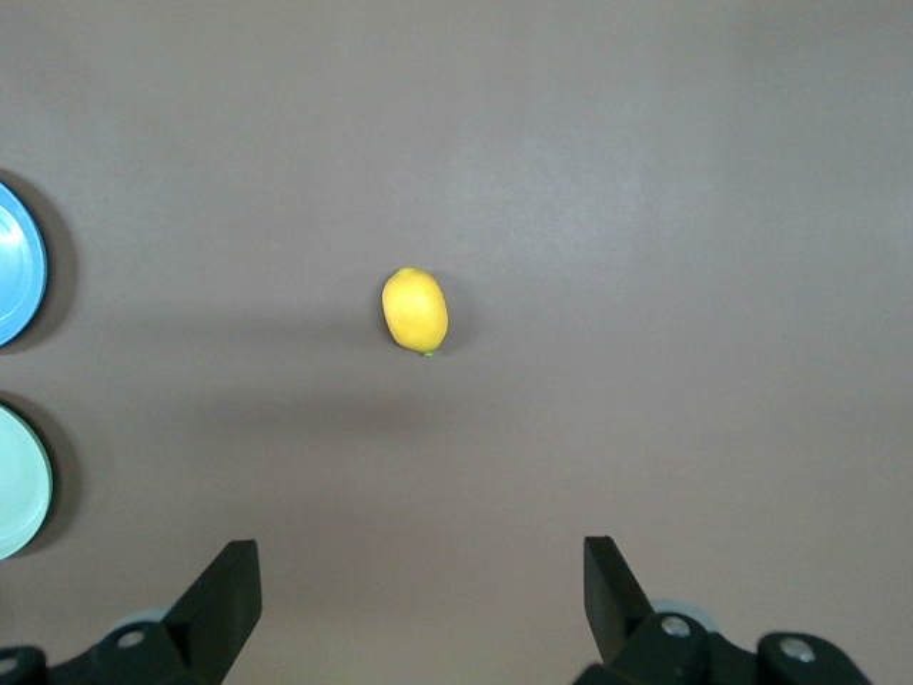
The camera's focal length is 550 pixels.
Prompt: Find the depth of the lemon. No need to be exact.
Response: Approximately 21 in.

